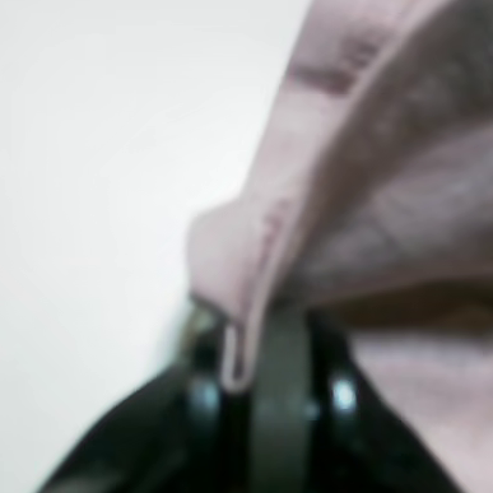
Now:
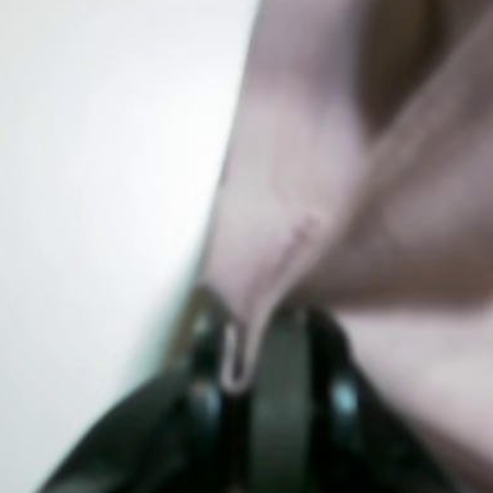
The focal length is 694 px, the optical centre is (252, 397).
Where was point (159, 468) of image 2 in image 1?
on the gripper
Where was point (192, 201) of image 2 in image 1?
hidden
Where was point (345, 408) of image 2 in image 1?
on the gripper
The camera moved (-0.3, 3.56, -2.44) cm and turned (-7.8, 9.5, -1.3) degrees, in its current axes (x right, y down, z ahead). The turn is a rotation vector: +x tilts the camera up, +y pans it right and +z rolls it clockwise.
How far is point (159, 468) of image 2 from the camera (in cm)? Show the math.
In image 1: it moves with the camera, so can't triangulate
Depth ≈ 8.6 cm
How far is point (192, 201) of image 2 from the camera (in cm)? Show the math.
In image 1: hidden, so can't triangulate
Depth ≈ 14.1 cm
